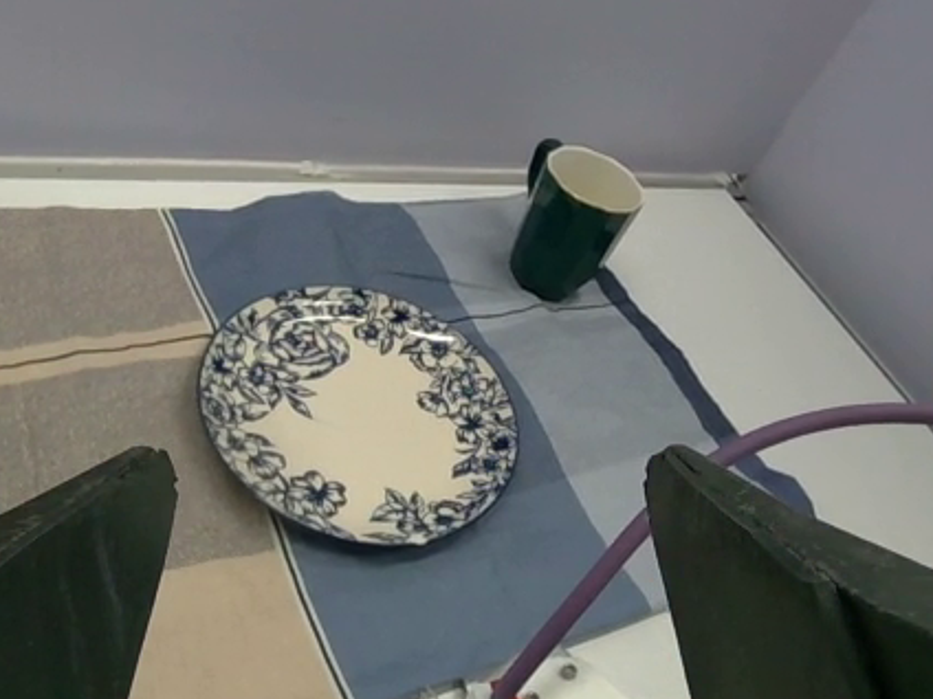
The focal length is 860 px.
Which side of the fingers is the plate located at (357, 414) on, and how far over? Left by 0.05 meters.
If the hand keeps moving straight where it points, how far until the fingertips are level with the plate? Roughly 0.25 meters.
